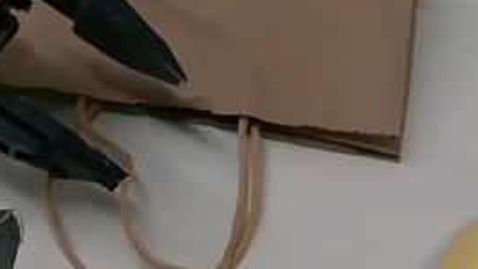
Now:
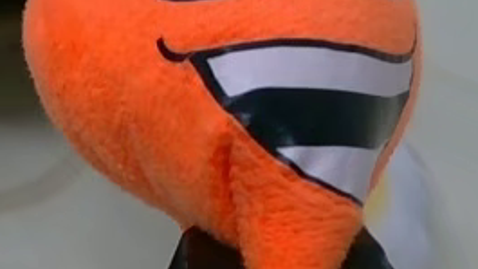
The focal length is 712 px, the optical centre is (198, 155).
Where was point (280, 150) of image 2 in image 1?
moved
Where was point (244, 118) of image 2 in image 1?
moved
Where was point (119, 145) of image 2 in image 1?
moved
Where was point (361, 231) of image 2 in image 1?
on the gripper
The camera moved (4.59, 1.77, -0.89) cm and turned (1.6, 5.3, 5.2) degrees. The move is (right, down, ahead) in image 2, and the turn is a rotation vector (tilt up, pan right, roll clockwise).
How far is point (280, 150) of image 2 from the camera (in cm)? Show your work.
Same point in image 1: it moved, so can't triangulate
Depth ~ 7.4 cm
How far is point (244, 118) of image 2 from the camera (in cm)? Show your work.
Same point in image 1: it moved, so can't triangulate
Depth ~ 7.6 cm
